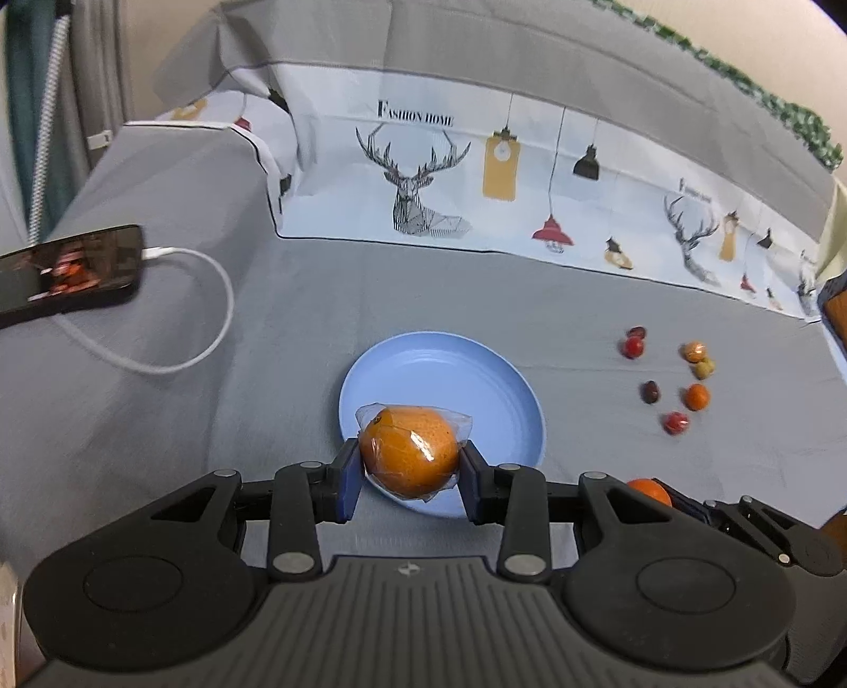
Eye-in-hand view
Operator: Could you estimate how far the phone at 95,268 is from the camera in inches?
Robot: 8.1 inches
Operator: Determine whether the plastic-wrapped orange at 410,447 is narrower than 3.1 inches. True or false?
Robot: true
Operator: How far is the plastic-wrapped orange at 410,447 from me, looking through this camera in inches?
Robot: 4.8 inches
